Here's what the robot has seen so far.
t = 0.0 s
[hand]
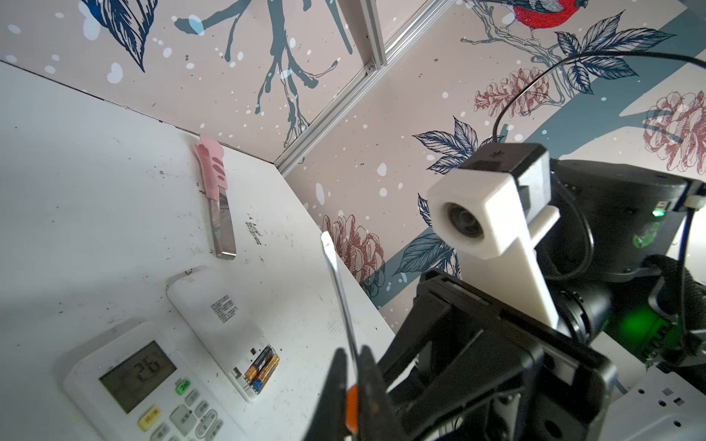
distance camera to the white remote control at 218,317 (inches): 9.5
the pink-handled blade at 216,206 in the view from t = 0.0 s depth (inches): 14.1
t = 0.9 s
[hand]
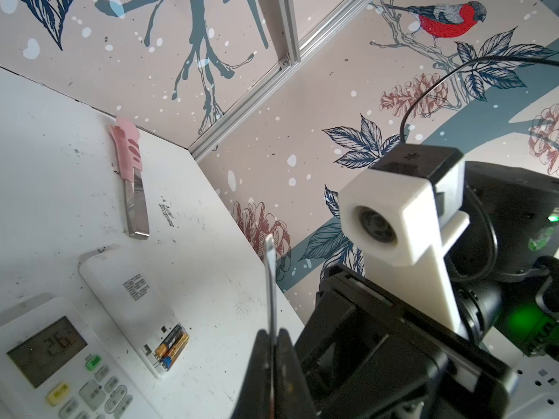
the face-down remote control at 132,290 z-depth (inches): 9.3
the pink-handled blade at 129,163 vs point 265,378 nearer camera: point 265,378
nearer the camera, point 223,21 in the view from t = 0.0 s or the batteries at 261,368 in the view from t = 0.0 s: batteries at 261,368 in the view from t = 0.0 s
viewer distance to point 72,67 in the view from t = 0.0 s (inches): 12.5
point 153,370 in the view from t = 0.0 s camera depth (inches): 6.9
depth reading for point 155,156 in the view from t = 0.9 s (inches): 19.3
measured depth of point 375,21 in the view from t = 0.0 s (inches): 21.4
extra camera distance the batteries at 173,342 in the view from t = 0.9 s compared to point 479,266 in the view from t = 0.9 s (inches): 3.5
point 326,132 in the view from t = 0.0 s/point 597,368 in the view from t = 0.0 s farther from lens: point 326,132 in the view from t = 0.0 s
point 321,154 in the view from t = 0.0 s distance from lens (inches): 30.6
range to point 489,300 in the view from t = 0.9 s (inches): 6.8
